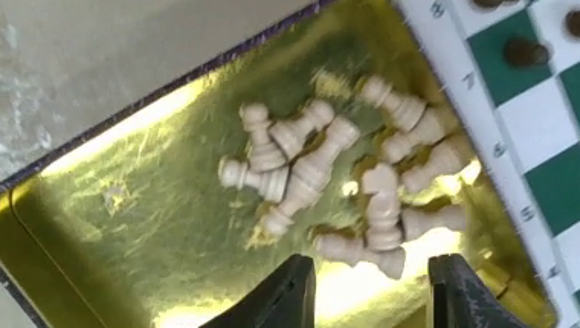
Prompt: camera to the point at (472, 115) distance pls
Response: Approximately 30.4 cm.

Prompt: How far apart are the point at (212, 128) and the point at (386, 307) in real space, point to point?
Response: Approximately 11.7 cm.

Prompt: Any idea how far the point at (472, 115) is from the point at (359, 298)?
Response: Approximately 10.2 cm.

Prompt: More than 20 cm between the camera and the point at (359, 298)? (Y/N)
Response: Y.

